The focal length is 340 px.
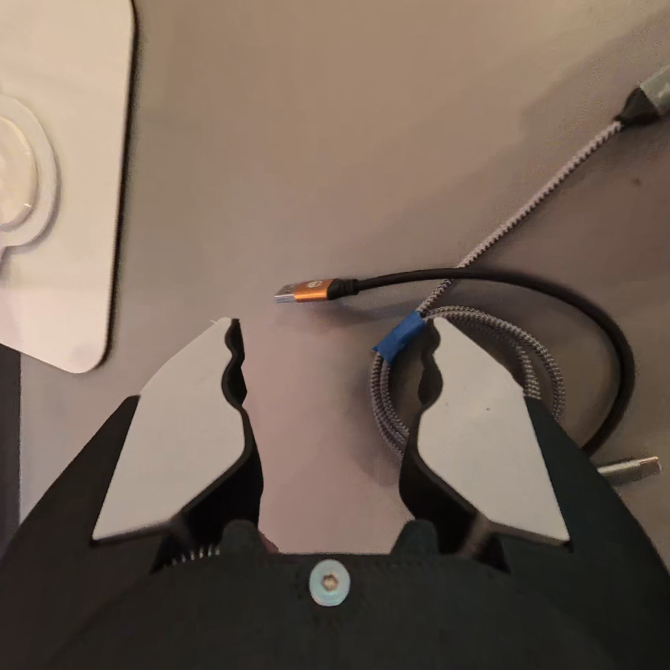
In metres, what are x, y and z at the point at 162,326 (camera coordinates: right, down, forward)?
(-0.104, -0.004, 0.204)

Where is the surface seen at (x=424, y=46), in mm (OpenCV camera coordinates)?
(37, -120, 147)

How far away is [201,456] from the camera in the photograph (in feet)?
0.232

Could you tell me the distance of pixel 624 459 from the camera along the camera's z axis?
143 millimetres

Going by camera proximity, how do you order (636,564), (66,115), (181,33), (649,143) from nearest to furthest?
(636,564) → (649,143) → (181,33) → (66,115)

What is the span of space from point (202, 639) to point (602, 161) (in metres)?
0.186

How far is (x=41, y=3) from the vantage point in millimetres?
192

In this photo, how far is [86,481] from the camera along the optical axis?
66 millimetres

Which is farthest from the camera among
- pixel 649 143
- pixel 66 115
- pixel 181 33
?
pixel 66 115

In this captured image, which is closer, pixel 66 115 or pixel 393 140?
pixel 393 140

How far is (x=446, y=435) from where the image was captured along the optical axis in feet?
0.249

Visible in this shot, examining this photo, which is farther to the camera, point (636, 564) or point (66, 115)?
point (66, 115)

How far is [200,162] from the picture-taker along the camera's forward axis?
183mm

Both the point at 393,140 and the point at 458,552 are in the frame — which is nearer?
the point at 458,552

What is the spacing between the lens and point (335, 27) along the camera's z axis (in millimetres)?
156

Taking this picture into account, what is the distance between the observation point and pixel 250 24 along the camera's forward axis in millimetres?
166

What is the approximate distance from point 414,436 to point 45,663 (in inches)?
2.68

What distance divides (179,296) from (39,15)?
0.171m

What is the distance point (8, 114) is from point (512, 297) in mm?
297

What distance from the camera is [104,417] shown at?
22.7 cm

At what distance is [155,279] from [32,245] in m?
0.093

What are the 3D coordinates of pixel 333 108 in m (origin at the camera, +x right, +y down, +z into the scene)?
(-0.001, -0.103, 0.161)

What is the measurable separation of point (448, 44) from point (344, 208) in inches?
2.96
